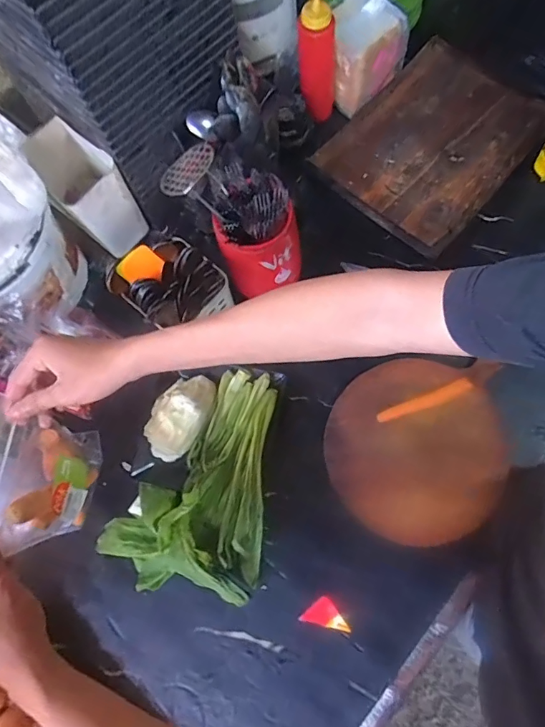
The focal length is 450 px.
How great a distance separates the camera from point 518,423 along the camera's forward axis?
605 millimetres

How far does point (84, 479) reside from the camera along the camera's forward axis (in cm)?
59.1

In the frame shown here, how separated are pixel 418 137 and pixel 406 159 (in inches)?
1.97

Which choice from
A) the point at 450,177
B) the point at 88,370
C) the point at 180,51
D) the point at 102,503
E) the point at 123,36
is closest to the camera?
the point at 88,370

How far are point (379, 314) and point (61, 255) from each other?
535 mm

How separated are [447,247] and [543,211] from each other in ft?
0.648

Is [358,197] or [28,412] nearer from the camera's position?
[28,412]

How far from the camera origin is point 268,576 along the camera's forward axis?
62.1 centimetres

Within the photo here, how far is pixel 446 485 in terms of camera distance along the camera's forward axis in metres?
0.634

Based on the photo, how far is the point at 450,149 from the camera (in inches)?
30.03

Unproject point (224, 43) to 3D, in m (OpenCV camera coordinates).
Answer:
(-0.064, -0.444, 0.638)

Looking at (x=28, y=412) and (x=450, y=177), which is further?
(x=450, y=177)

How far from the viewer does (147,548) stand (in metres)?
0.618

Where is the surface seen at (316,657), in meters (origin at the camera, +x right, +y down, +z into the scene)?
(0.059, 0.383, 0.582)

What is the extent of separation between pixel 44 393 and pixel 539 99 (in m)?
0.918

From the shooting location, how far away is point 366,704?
0.559 m

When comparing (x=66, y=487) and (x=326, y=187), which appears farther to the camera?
(x=326, y=187)

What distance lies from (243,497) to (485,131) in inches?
28.45

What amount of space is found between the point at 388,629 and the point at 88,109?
77.1 centimetres

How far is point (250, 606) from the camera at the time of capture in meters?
0.603

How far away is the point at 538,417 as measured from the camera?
23.57 inches

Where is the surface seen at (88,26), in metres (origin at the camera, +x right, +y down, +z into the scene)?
(-0.196, -0.362, 0.506)

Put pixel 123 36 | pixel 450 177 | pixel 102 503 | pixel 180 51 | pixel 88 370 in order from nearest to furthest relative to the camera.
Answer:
pixel 88 370, pixel 123 36, pixel 180 51, pixel 102 503, pixel 450 177
